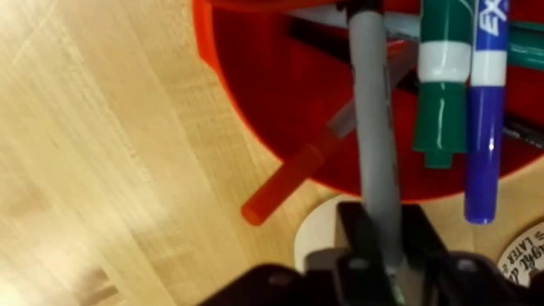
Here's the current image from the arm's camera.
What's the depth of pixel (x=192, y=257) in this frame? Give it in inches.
Around 12.8 inches.
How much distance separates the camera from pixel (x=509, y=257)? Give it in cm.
Looks like 32.6 centimetres.
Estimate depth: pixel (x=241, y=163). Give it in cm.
That's 29.1 centimetres.
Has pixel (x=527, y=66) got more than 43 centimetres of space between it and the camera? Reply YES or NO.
NO
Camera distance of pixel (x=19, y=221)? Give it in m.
Looks like 0.303 metres.
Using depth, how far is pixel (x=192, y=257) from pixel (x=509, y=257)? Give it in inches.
Just about 7.6 inches.
